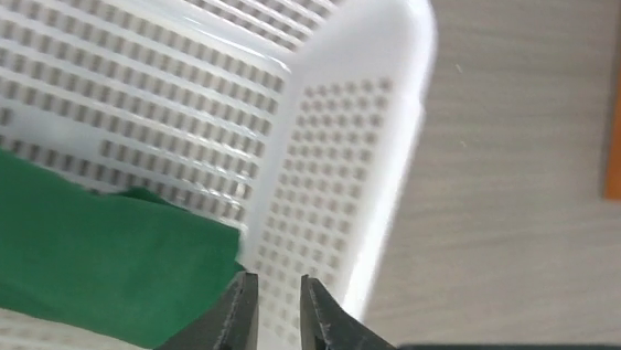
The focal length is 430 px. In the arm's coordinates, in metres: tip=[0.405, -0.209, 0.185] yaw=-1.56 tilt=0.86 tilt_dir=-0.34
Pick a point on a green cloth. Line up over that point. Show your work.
Green cloth: at (126, 267)
Spot straight below the gripper: (210, 248)
Gap right in the image ≈ -0.046 m
Gap up in the image ≈ -0.008 m
Image right, in the arm's axes = (cos(yaw), sin(yaw)) = (cos(-1.56), sin(-1.56)) = (0.011, -1.000)
Image up, in the arm's axes = (-sin(yaw), cos(yaw)) = (1.000, 0.011)
Move = gap right × image right + gap up × image up = -0.046 × (0.011, -1.000) + (-0.008) × (1.000, 0.011) = (-0.009, 0.046) m
Target = tip + move = (0.405, -0.209) + (-0.009, 0.046) = (0.396, -0.163) m
Length of the move = √((-0.009)² + 0.046²) = 0.047 m
Lined up to begin with (within 0.02 m)? 0.047 ≥ 0.02, so no
